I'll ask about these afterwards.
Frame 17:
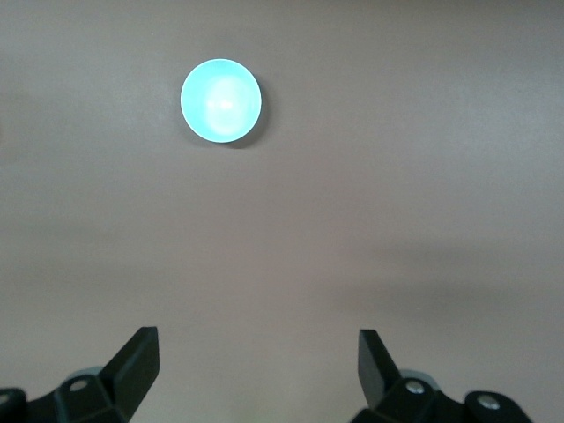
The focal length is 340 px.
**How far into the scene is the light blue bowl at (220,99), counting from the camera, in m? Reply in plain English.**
It's about 0.535 m away.

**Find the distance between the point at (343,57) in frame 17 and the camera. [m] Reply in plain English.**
Close to 0.529 m.

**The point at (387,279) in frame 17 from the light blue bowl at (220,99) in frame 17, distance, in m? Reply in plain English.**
Close to 0.405 m.

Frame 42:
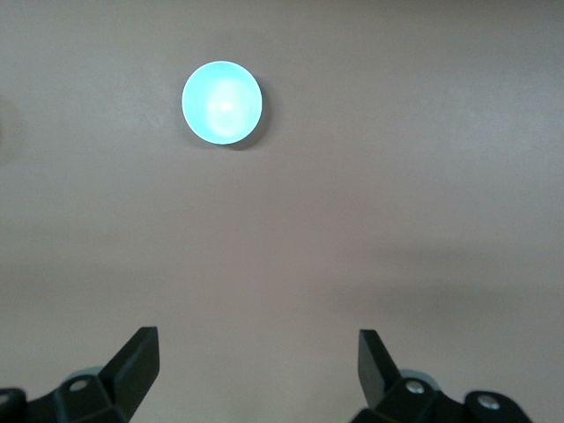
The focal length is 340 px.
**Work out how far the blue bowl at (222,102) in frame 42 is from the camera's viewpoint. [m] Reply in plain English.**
Roughly 0.537 m.

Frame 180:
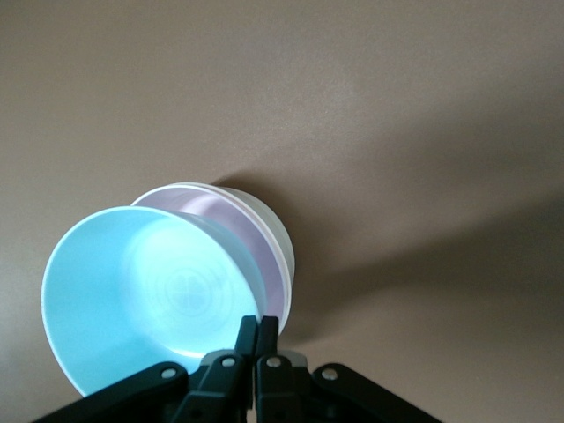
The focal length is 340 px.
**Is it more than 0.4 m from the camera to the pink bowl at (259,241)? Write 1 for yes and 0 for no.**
0

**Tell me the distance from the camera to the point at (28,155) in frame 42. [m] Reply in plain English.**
Somewhere near 0.566 m.

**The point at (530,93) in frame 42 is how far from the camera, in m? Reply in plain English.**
The camera is 0.530 m from the point at (530,93) in frame 42.

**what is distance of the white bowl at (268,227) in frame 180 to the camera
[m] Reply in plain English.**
Depth: 0.198 m.

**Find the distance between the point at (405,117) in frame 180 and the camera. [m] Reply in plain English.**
I'd estimate 0.191 m.

